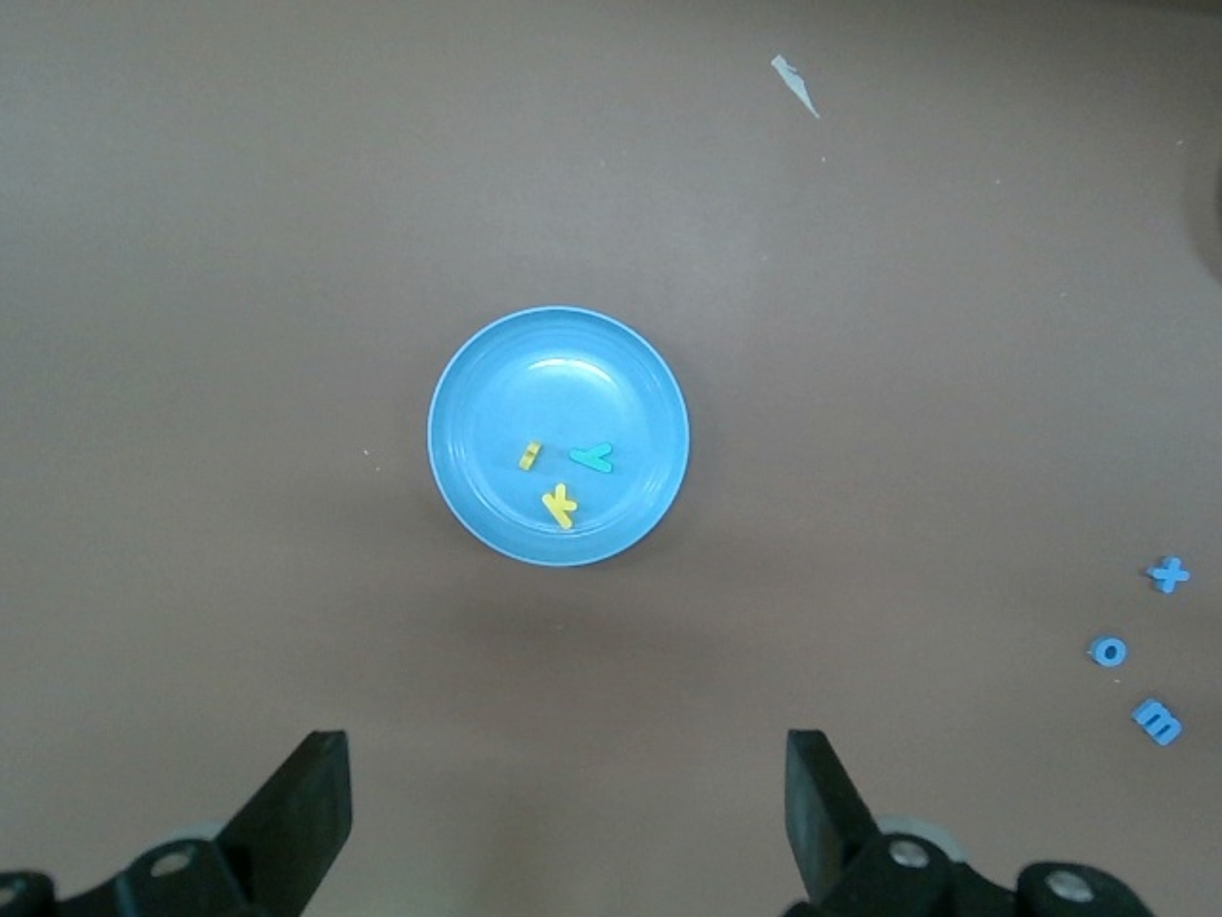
Is the blue plate at 558,377's width under 10 inches? (yes/no)
Yes
